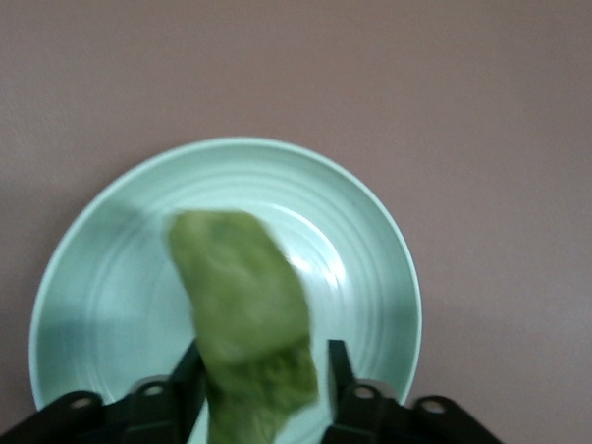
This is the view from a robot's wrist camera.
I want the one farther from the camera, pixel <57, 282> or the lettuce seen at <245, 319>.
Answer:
pixel <57, 282>
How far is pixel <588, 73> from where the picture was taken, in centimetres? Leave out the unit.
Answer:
30.2
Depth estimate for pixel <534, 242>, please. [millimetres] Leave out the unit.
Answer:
283
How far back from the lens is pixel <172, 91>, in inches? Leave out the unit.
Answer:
8.0
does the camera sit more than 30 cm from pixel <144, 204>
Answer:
No.
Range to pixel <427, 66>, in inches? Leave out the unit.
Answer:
10.0
